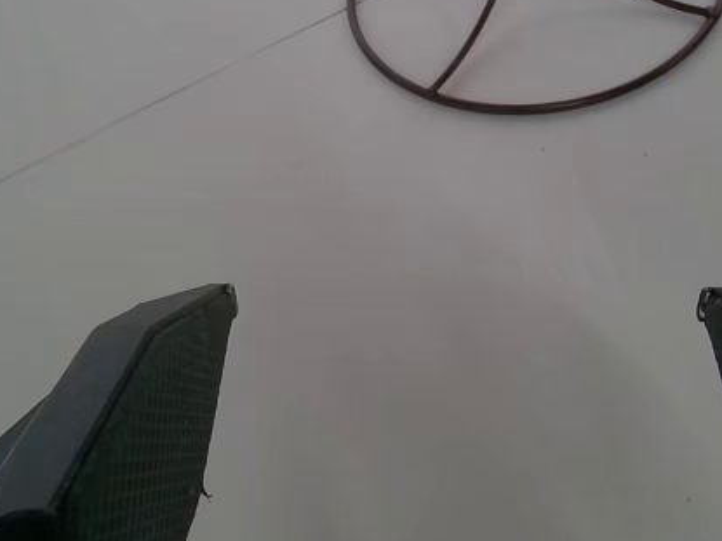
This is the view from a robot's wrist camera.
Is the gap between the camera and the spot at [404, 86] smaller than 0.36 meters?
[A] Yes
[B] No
[A] Yes
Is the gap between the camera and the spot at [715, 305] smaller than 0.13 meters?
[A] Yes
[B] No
[A] Yes
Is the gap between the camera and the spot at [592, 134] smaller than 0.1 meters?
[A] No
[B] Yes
[A] No
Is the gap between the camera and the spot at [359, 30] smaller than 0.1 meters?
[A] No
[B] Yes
[A] No
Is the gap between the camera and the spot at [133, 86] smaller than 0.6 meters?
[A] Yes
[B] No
[A] Yes
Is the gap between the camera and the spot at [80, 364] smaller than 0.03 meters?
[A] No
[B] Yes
[A] No
